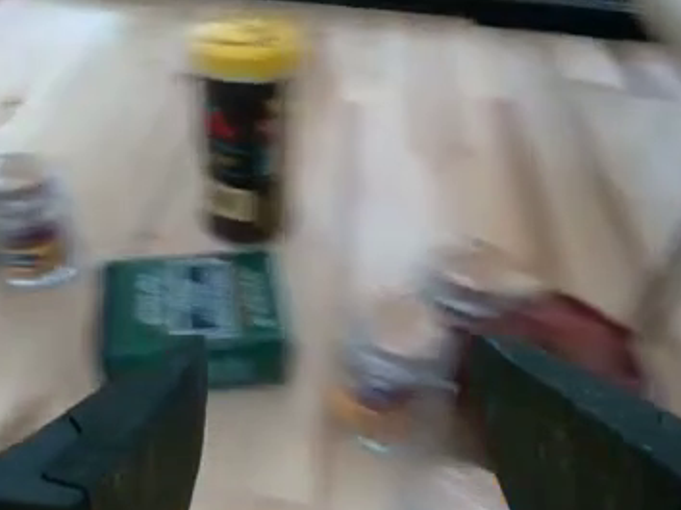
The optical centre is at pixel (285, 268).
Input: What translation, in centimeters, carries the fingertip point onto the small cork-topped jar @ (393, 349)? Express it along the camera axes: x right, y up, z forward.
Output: (2.8, -1.2, 11.0)
